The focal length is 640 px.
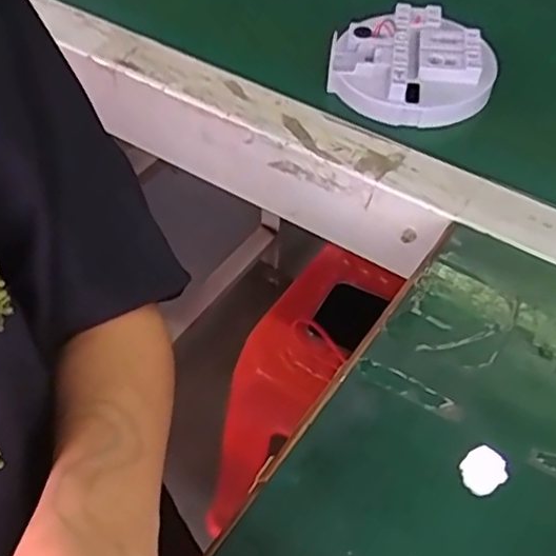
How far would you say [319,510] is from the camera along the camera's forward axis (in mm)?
250

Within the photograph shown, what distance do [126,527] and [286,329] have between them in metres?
0.459

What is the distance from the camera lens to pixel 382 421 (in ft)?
0.909

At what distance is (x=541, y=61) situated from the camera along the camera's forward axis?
0.902m

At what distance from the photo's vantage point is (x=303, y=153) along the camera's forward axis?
1.282 ft

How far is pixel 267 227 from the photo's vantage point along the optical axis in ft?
3.926

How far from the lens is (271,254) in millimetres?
1229

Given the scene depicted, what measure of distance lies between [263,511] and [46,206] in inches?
6.48

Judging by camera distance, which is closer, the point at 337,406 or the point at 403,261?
the point at 337,406

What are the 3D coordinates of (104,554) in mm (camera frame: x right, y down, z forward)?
(-57, 90, 198)

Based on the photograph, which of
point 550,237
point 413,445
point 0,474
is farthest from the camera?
point 550,237

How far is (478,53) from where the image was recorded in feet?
1.414

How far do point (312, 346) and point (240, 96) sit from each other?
0.294 metres

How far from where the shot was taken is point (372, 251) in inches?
15.88

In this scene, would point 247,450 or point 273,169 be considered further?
point 247,450

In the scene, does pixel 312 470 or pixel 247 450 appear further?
pixel 247 450

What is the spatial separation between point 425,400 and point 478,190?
141mm

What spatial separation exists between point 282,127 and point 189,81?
0.078 meters

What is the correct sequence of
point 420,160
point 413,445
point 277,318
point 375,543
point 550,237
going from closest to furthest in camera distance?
point 375,543, point 413,445, point 550,237, point 420,160, point 277,318

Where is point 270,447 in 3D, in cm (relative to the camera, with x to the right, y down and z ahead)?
(-0.9, 18.7, 69.2)

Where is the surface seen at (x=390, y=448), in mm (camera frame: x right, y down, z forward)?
(48, 73, 270)

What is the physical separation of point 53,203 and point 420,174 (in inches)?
7.95

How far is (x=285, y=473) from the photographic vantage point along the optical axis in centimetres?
26.0
